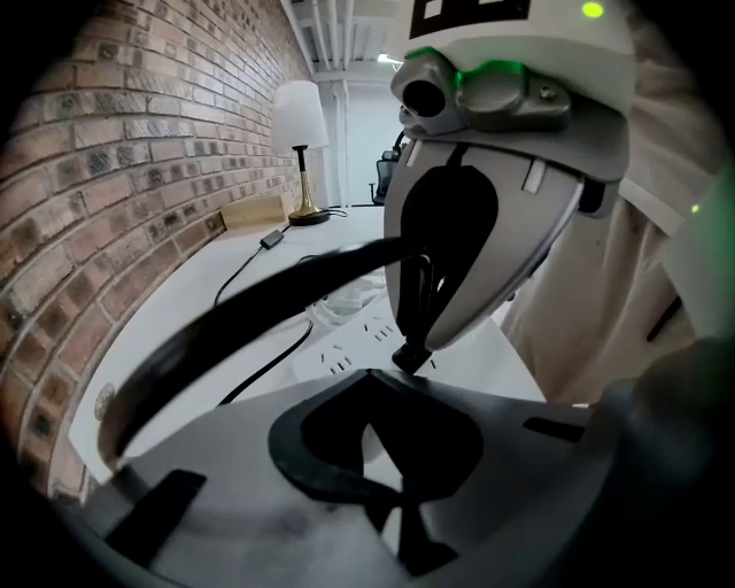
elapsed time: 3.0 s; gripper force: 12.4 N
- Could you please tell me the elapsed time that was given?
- The elapsed time given is 3.0 s.
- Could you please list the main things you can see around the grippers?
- Brick wall, table lamp, white table, black cables, power strip, office chair
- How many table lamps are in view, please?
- One table lamp
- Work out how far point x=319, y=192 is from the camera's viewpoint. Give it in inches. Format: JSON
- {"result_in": 101.3}
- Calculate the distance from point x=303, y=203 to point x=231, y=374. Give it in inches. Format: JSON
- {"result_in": 18.9}
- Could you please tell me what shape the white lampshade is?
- The lampshade is roughly cylindrical, slightly narrower at the top.
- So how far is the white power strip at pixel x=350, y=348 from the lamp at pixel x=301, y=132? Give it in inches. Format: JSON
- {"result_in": 18.8}
